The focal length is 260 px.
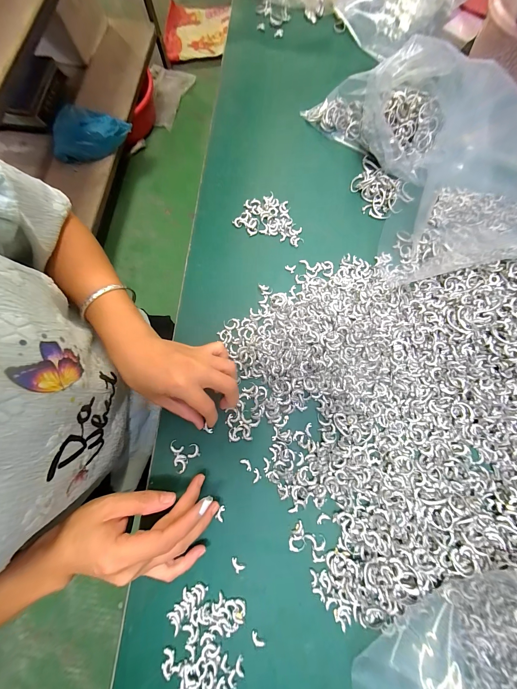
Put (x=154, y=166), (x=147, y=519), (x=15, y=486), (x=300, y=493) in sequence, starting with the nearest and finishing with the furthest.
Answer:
1. (x=15, y=486)
2. (x=147, y=519)
3. (x=300, y=493)
4. (x=154, y=166)

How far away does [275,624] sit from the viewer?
269 mm

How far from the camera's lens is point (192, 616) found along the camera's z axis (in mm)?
264

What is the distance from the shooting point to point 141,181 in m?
1.159

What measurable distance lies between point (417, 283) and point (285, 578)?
356 mm

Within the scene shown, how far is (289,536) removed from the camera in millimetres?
280

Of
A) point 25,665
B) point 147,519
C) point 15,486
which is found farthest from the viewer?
point 25,665

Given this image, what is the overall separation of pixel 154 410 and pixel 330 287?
29.7 cm

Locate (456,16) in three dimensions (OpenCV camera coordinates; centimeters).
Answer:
(33.4, -55.9, 40.4)

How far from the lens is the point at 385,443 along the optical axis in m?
0.296

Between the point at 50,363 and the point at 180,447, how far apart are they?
158 millimetres

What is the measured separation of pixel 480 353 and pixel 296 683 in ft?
1.214

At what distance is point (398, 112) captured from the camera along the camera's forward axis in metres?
0.326

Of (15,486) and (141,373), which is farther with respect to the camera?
(141,373)

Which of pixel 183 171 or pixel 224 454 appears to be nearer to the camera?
pixel 224 454

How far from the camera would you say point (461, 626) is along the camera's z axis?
10.56 inches

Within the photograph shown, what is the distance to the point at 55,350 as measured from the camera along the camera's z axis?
0.618 feet

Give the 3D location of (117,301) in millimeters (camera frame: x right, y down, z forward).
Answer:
(-159, -51, 286)

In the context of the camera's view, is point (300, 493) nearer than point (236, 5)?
Yes

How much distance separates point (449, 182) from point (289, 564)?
504 millimetres

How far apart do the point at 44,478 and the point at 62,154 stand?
1.240 meters

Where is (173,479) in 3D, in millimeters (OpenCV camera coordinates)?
(-92, 141, 288)

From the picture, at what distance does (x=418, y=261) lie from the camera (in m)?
0.335
